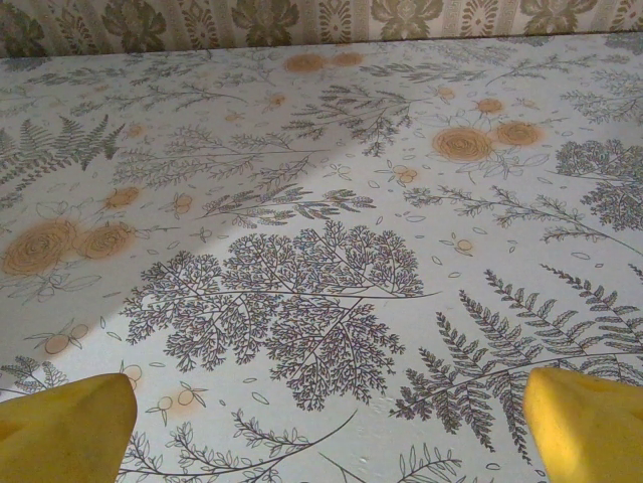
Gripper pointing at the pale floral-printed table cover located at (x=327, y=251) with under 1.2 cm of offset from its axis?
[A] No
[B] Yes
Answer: [A] No
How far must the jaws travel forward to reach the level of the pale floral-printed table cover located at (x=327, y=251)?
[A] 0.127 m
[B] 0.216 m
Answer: [A] 0.127 m
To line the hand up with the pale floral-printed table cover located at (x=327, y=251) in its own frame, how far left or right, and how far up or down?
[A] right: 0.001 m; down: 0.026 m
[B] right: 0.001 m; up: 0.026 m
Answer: [A] right: 0.001 m; down: 0.026 m
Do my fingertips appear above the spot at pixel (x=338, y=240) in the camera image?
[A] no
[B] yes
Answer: [A] no
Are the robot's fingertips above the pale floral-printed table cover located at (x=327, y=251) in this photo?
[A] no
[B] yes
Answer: [A] no
